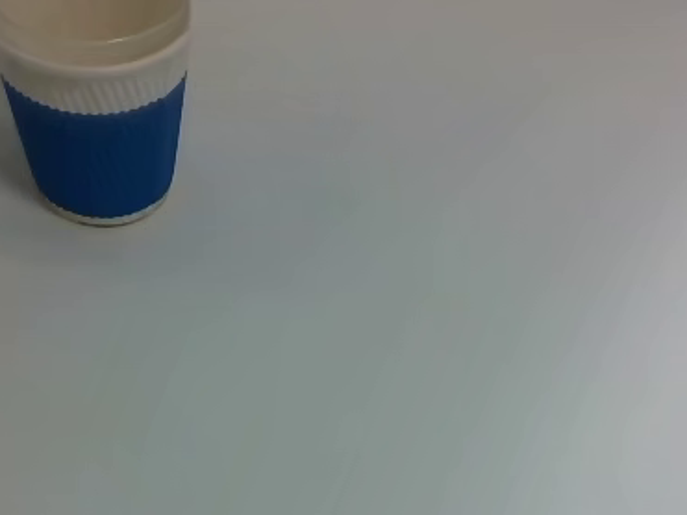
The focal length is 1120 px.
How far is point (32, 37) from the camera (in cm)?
30.9
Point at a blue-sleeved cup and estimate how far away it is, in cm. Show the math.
Position in the image: (87, 95)
Edges: (6, 94), (184, 94)
Size in the image = 184 - 6 = 178 px
Real size ≈ 5.2 cm
Depth = focal length * real size / size in the image = 1120 * 5.2 / 178 = 32.7 cm
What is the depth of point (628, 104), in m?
0.45
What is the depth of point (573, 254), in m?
0.39
